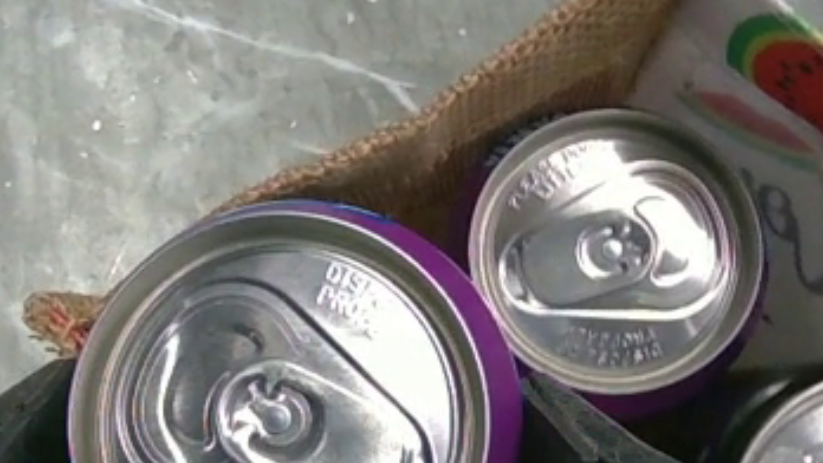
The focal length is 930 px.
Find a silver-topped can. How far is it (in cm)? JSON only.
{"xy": [616, 246], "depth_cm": 17.3}
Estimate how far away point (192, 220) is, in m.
0.307
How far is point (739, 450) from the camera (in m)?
0.140
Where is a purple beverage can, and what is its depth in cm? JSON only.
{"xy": [294, 424], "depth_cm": 11.8}
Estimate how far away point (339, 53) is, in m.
0.307
